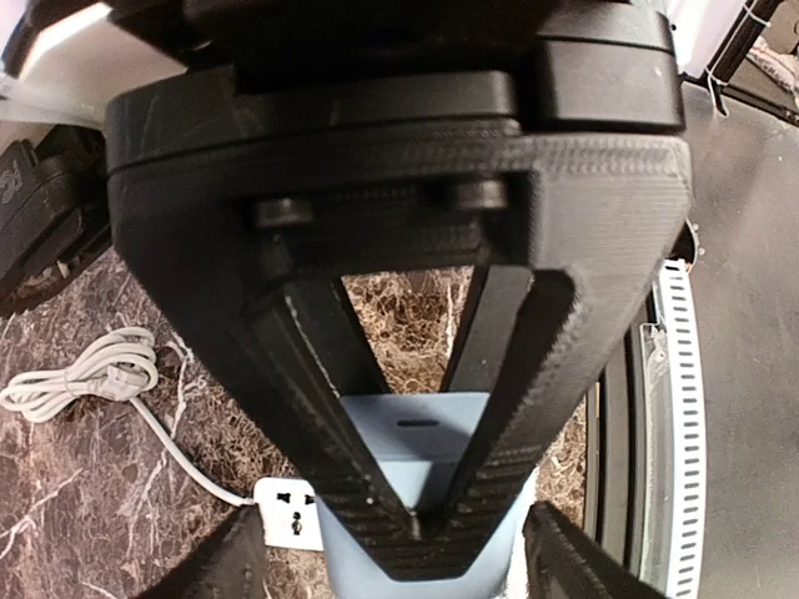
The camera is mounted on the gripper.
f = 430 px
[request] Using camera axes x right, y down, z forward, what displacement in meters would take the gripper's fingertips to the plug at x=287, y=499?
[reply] -0.072, 0.081, 0.172
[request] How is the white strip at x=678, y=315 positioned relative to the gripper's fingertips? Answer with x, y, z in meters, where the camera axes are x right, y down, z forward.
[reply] 0.270, -0.041, 0.248
